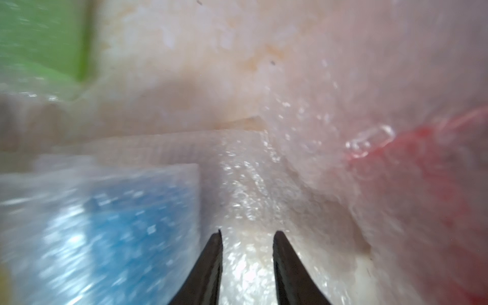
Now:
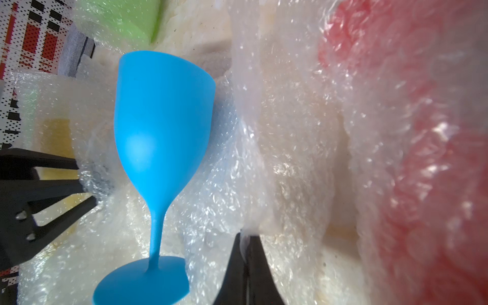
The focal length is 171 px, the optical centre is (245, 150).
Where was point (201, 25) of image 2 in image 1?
[149, 65]
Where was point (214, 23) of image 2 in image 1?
[167, 64]
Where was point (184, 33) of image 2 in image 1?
[127, 73]
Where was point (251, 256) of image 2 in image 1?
on the gripper
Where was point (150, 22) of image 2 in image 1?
[73, 59]
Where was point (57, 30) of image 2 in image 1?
out of view
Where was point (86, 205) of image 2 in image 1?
moved
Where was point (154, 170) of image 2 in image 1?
out of view
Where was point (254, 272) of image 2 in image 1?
on the gripper
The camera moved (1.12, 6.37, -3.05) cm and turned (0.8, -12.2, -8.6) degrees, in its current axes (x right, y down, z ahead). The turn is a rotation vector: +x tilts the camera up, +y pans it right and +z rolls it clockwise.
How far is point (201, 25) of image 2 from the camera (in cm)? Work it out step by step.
Same point in image 1: (149, 65)
Lens distortion: small, but non-square pixels can throw off triangulation
Depth ≈ 22.9 cm
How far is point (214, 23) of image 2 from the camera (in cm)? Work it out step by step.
Same point in image 1: (167, 64)
Lens distortion: small, but non-square pixels can throw off triangulation
Depth ≈ 21.6 cm
